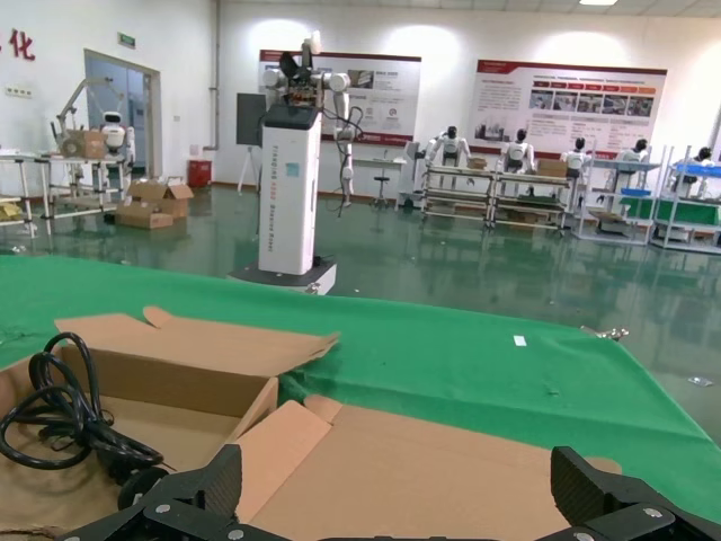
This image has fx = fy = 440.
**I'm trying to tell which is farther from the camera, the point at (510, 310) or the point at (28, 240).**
the point at (28, 240)

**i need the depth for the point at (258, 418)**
39 centimetres

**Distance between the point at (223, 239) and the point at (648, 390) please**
435 centimetres

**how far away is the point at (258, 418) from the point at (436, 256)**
412 centimetres

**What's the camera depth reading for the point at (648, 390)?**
57 centimetres

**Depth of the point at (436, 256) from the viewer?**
442 centimetres

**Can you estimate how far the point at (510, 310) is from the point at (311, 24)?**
531 centimetres

